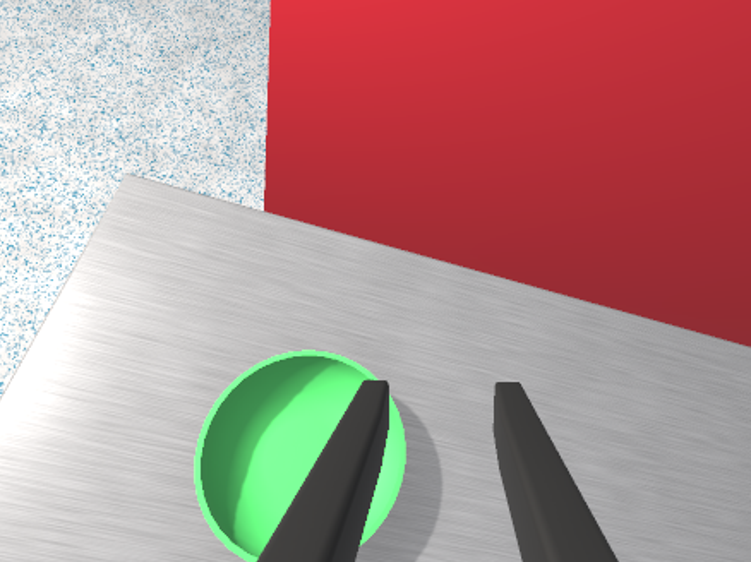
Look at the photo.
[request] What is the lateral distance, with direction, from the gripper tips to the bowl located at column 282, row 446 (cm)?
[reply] 9.5 cm left
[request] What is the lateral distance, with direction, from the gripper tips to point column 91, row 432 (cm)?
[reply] 19.5 cm left
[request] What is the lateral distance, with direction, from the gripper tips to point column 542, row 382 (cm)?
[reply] 7.0 cm right
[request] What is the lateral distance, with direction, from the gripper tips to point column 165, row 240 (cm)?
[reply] 18.4 cm left
